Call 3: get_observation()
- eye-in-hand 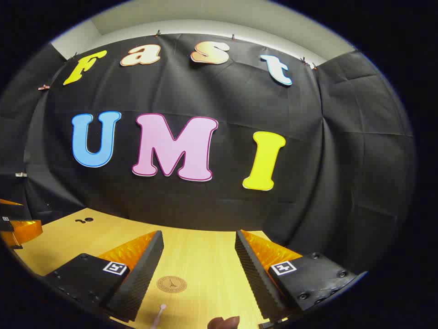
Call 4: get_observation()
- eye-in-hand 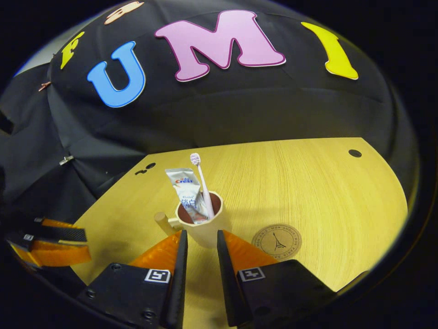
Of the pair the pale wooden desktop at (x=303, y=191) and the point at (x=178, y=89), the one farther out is the point at (x=178, y=89).
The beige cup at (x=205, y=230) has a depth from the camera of 18.8 centimetres.
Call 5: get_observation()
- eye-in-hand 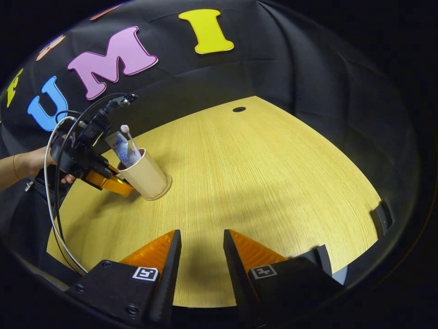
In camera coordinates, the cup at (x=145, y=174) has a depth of 26.8 centimetres.
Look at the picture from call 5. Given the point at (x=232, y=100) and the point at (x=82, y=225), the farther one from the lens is the point at (x=232, y=100).
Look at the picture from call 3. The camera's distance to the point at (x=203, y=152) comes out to 62.3 centimetres.
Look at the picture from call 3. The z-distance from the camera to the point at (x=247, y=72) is 63.7 centimetres.
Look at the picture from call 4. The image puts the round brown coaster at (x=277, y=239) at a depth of 21.0 centimetres.
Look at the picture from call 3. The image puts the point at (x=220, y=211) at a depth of 67.2 centimetres.
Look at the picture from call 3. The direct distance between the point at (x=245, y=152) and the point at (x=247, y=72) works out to 50.3 centimetres.
